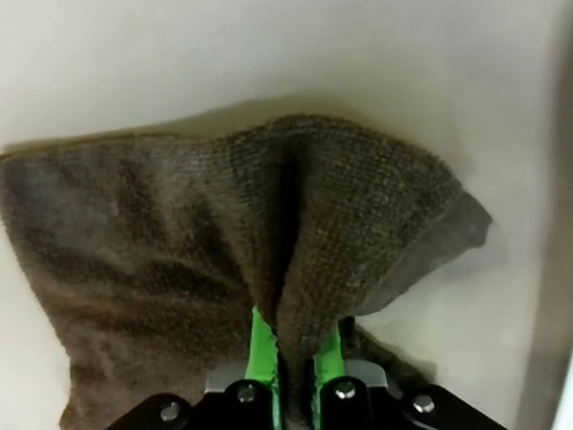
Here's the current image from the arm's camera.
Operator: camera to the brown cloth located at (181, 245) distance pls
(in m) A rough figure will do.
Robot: 0.13
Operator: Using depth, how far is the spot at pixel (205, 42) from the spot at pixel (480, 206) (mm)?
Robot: 93
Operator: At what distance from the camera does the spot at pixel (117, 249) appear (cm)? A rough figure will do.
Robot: 14
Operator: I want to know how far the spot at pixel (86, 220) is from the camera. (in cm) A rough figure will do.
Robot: 14
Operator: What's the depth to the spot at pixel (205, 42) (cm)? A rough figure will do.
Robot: 13
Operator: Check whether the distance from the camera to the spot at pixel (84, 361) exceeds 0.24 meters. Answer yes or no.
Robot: No.
